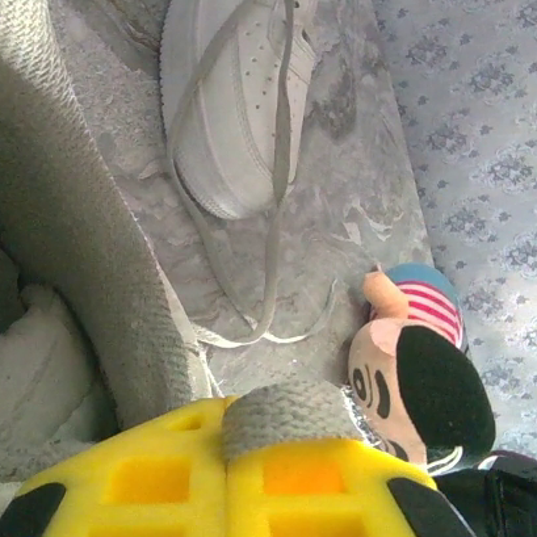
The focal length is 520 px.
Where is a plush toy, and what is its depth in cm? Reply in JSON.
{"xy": [418, 387], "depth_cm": 34.2}
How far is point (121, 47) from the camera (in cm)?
25.7
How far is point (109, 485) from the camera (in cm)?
6.5
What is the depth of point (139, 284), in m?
0.108
